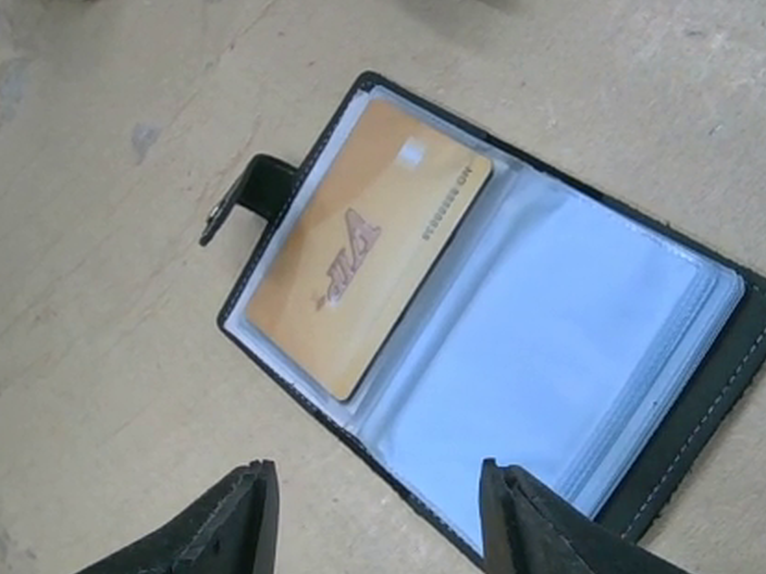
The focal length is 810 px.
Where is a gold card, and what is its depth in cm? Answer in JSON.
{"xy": [400, 186], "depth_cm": 25.2}
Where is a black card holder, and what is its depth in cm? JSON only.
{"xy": [269, 182], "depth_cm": 28.1}
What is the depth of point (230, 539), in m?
0.11
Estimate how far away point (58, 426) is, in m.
0.33
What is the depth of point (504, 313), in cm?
22.6
